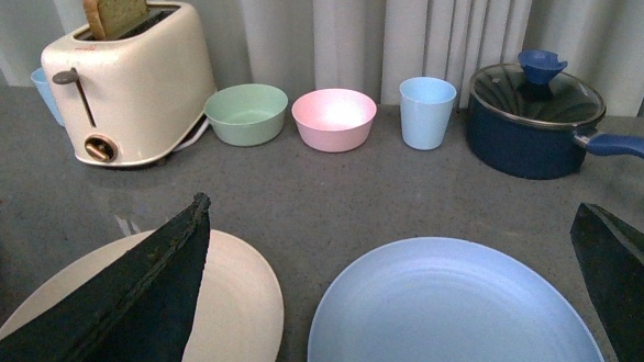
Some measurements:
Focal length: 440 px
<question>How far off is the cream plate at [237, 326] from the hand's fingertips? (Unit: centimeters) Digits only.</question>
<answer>31.9</answer>
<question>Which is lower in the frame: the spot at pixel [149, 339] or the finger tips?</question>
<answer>the spot at pixel [149, 339]</answer>
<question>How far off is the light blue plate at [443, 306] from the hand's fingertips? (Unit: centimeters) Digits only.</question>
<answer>32.8</answer>
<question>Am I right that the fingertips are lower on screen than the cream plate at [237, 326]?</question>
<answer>no</answer>
